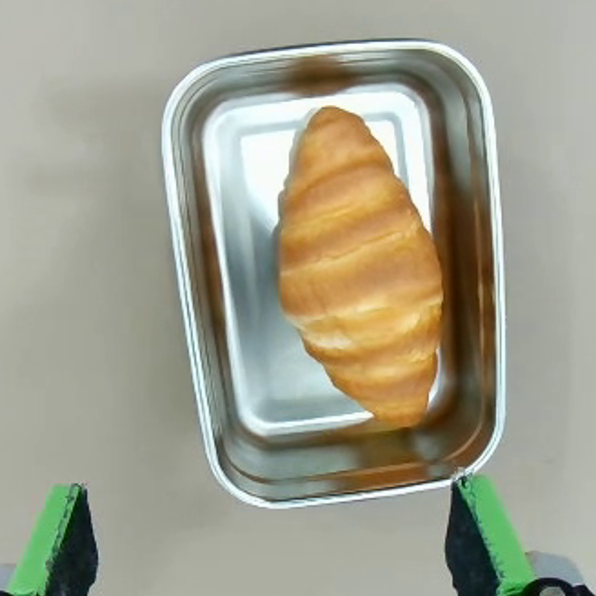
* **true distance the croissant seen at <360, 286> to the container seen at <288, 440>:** 10.1 cm
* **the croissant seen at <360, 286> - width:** 6.5 cm
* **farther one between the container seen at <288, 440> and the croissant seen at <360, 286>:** the container
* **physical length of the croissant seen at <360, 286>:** 12.5 cm
